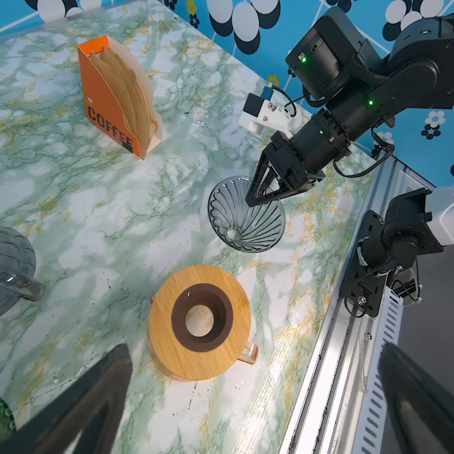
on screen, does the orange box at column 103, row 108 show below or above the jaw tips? above
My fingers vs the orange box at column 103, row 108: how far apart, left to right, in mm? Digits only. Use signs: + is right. -224
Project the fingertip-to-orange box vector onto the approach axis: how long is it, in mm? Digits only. 350
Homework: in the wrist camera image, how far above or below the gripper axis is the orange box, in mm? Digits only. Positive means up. 45
